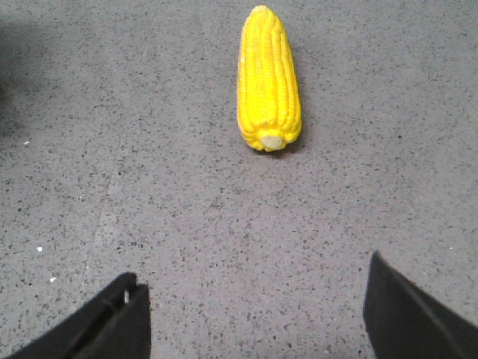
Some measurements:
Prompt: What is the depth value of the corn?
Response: Roughly 310 millimetres.

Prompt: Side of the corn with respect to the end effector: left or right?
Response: Right.

